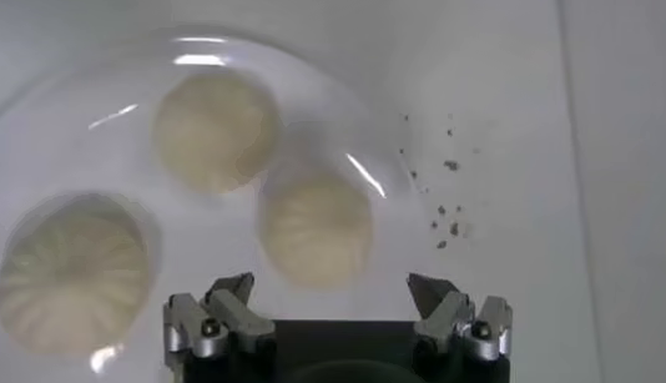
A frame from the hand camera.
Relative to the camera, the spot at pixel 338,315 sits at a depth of 30 cm.
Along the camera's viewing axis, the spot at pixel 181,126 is 27 cm out.
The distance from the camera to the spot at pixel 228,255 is 28 cm.
